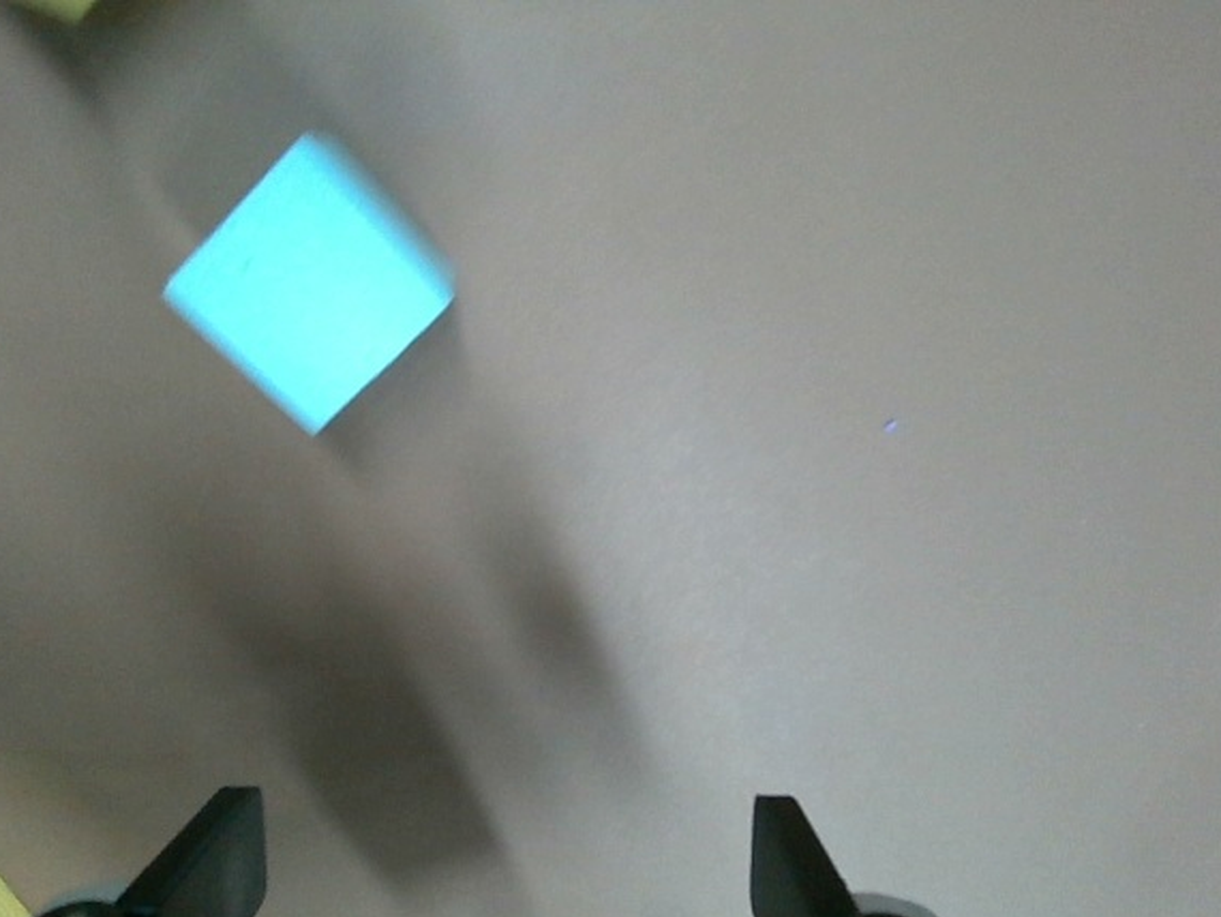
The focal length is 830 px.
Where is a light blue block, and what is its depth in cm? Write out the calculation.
Location: (313, 283)
Edges: (239, 209), (390, 360)
Apparent size = sqrt((390 - 239)^2 + (360 - 209)^2) = 214 px
Physical size ≈ 5.8 cm
Depth = focal length * physical size / apparent size = 830 * 5.8 / 214 = 22.5 cm
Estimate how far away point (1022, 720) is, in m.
0.415
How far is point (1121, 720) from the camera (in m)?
0.423
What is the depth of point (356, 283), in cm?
24.0
